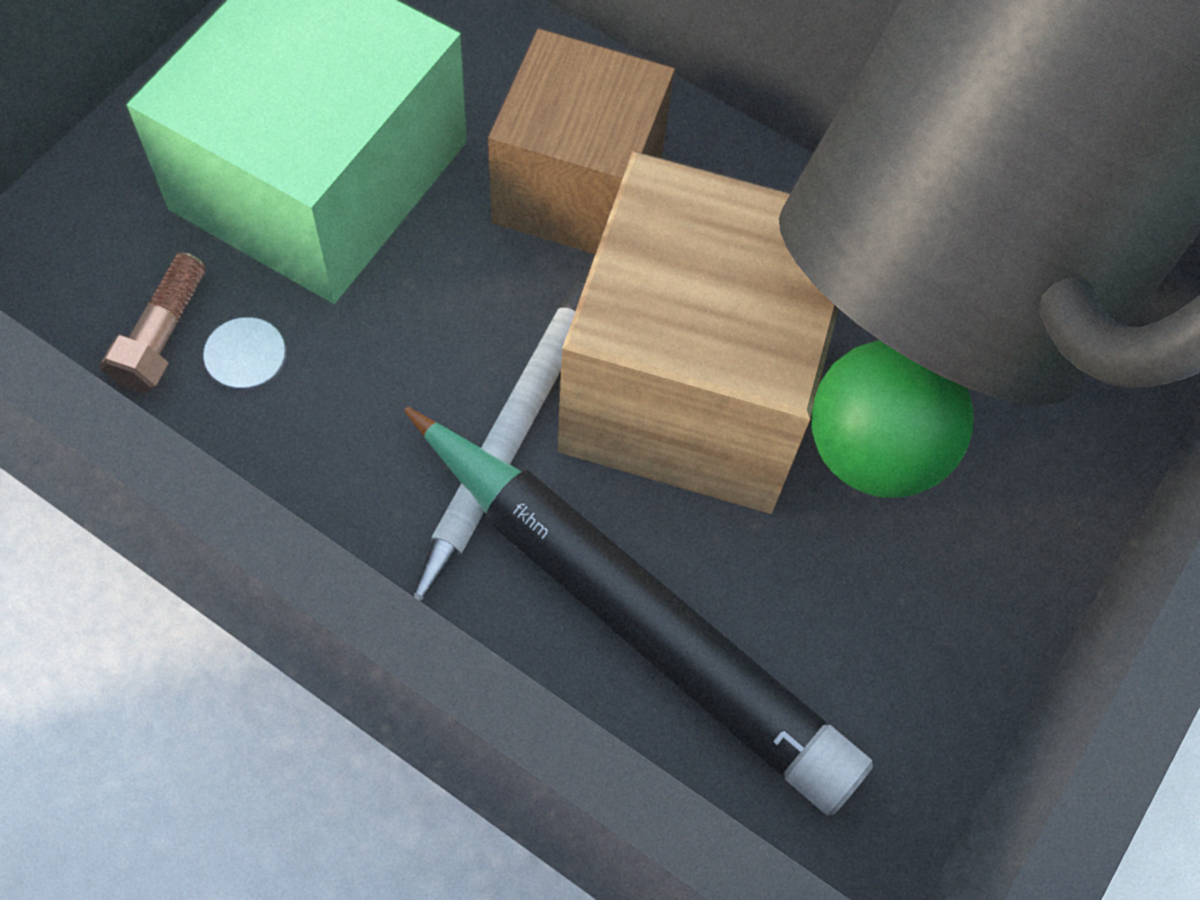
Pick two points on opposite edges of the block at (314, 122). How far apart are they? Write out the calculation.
True size ~ 6.4 cm
Opposite edges: (200, 29), (415, 204)
Apparent size = sqrt((415 - 200)**2 + (204 - 29)**2) = 277 px
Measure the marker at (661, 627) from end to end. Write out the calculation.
True size ~ 13.0 cm
Opposite edges: (406, 408), (853, 791)
Apparent size = sqrt((853 - 406)**2 + (791 - 408)**2) = 589 px
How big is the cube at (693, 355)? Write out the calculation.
True size ~ 7.0 cm
Opposite edges: (658, 480), (744, 182)
Apparent size = sqrt((744 - 658)**2 + (480 - 182)**2) = 310 px
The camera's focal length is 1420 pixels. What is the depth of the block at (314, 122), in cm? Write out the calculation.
Depth = focal length * true size / apparent size = 1420 * 6.4 / 277 = 32.8 cm
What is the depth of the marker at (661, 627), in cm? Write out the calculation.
Depth = focal length * true size / apparent size = 1420 * 13.0 / 589 = 31.3 cm
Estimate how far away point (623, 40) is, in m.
0.38
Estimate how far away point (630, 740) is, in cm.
30.5
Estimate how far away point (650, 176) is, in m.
0.30
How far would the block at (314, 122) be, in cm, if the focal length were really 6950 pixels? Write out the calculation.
Depth = focal length * true size / apparent size = 6950 * 6.4 / 277 = 160.6 cm
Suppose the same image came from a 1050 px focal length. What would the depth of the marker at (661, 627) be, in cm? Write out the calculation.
Depth = focal length * true size / apparent size = 1050 * 13.0 / 589 = 23.2 cm
